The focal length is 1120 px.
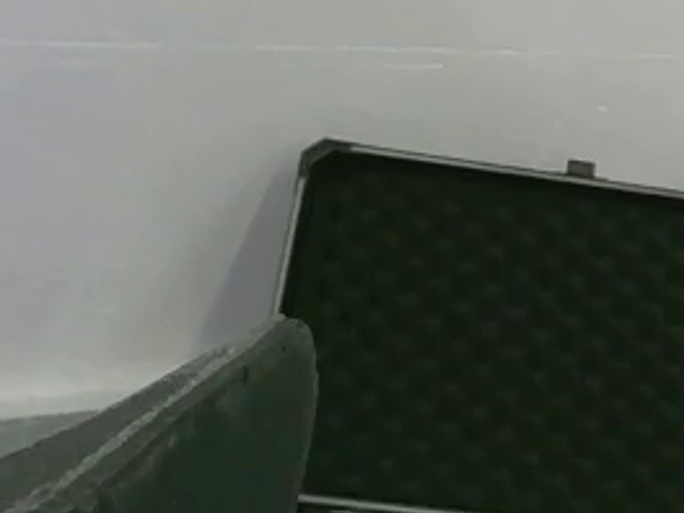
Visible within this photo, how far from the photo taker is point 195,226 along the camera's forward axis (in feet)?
2.425

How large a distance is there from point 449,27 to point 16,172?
258 mm

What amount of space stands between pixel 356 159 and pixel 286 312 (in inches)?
3.89

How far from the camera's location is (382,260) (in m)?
0.683

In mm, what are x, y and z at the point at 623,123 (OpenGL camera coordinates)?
(188, 90, -738)

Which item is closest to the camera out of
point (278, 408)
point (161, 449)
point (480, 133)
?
point (161, 449)

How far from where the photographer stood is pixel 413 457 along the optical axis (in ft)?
2.138

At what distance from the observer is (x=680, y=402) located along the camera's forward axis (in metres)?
0.648

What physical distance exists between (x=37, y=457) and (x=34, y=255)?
0.644 metres

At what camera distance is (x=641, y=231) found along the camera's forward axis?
0.670m

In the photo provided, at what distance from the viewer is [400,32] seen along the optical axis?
2.233ft

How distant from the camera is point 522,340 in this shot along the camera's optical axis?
26.24 inches

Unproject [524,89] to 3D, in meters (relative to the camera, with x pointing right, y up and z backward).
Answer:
(0.117, 0.107, -0.714)

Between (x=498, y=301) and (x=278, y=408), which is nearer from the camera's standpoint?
(x=278, y=408)

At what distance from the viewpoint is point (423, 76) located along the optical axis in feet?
2.297

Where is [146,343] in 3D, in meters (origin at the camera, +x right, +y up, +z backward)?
(-0.119, -0.055, -0.784)

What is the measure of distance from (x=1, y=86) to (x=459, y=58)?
0.252 meters

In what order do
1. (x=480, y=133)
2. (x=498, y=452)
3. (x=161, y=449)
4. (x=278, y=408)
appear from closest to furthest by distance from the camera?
1. (x=161, y=449)
2. (x=278, y=408)
3. (x=498, y=452)
4. (x=480, y=133)

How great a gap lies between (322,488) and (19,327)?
0.755 feet

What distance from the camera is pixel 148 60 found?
0.671m

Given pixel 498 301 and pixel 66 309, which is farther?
pixel 66 309

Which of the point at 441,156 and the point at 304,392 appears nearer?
the point at 304,392

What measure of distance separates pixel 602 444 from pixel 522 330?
8.2cm
